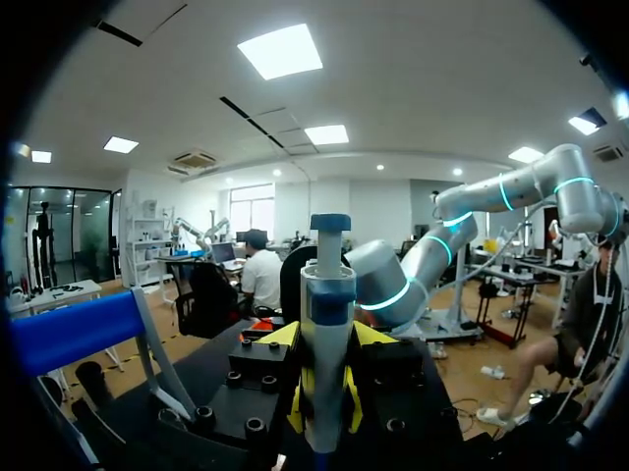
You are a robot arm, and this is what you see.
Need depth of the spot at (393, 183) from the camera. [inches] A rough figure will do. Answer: Approximately 200 inches.
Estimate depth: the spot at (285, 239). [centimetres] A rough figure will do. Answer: The spot at (285, 239) sits about 541 centimetres away.
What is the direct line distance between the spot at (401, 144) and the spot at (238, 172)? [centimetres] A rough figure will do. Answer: ~346 centimetres
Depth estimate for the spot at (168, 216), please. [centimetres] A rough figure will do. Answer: Its depth is about 388 centimetres.
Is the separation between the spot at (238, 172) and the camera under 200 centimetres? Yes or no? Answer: no
